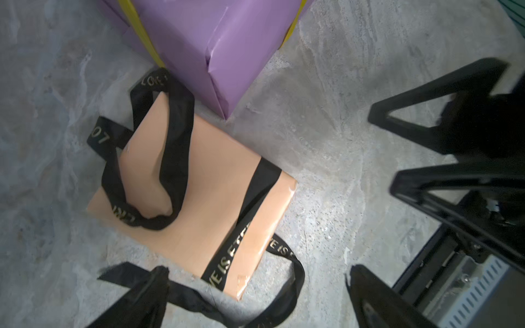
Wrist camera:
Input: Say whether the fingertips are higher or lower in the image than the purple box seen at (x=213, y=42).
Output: lower
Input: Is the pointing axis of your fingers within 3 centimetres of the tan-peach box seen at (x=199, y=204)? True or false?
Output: false
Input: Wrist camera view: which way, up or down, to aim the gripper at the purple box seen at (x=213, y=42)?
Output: up
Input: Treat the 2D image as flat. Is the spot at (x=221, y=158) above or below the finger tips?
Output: above
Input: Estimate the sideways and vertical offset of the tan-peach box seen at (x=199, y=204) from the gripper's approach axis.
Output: left: 5.9 centimetres, down: 2.6 centimetres
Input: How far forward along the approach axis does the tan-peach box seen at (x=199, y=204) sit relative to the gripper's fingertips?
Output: 8.6 centimetres
